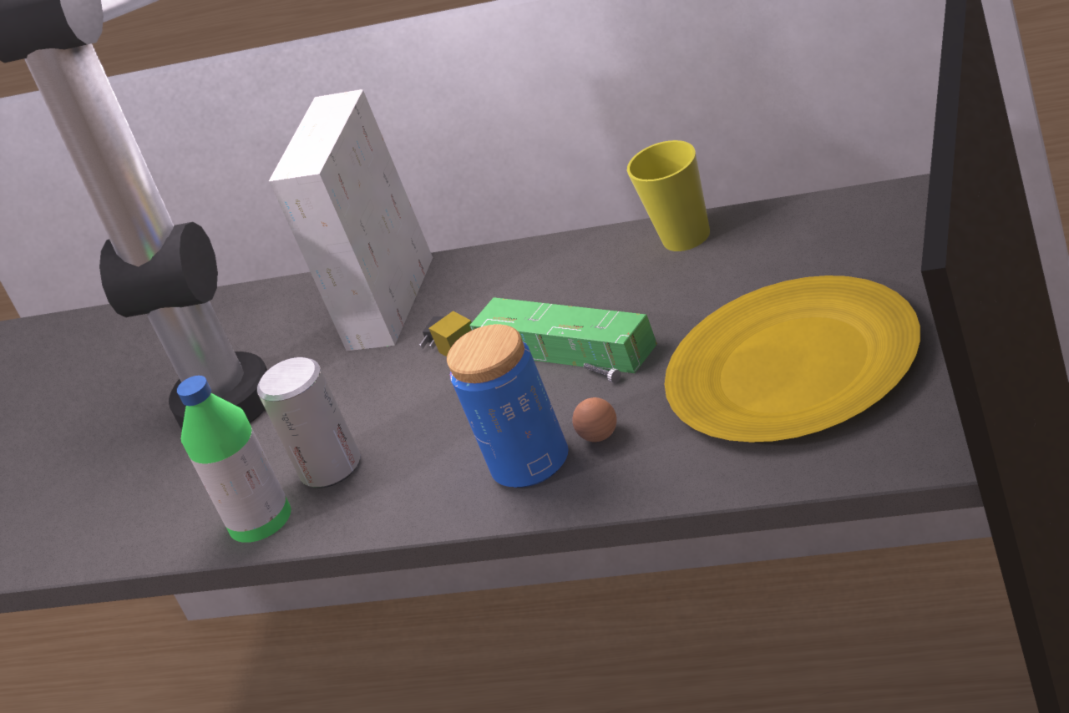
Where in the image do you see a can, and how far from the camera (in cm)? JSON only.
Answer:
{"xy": [309, 422], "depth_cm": 222.7}

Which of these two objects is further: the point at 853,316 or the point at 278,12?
the point at 278,12

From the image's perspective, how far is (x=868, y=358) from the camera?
85.00 inches

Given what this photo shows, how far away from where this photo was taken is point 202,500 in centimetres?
232.7

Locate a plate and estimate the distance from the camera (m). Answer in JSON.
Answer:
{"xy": [792, 358], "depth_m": 2.198}

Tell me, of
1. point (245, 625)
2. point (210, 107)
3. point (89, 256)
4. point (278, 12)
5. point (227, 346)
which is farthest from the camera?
point (278, 12)

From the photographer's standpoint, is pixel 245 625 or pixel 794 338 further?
pixel 245 625

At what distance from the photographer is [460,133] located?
107.62 inches

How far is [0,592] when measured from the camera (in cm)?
231.2

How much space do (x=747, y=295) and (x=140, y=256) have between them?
0.61 m

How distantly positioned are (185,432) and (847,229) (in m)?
0.71

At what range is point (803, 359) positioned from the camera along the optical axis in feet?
7.19

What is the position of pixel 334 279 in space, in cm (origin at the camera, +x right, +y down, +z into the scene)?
(-21.1, -8.2, 240.3)

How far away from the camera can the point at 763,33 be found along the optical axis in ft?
8.43

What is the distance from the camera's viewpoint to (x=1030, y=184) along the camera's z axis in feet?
8.63

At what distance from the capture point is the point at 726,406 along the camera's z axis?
2166mm

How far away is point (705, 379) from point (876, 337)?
0.17 meters

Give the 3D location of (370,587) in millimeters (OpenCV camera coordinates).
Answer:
(-235, 331, 3258)

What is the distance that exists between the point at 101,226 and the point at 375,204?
24.78 inches
